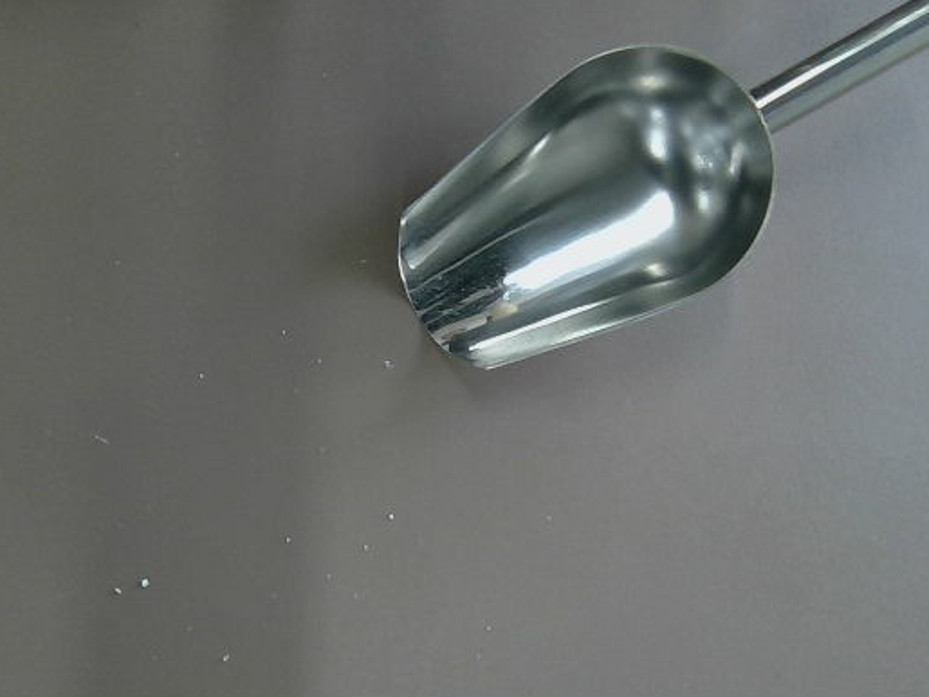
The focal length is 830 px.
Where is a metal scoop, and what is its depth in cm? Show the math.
Location: (601, 199)
Edges: (625, 48), (761, 226)
Span in the image = √((761 − 625)² + (226 − 48)²) = 224 px
Actual span ≈ 8.3 cm
Depth = focal length × actual span ÷ span in the image = 830 × 8.3 ÷ 224 = 30.8 cm
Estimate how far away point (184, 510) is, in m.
0.338
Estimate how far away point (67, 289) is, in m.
0.336
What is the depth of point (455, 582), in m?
0.344
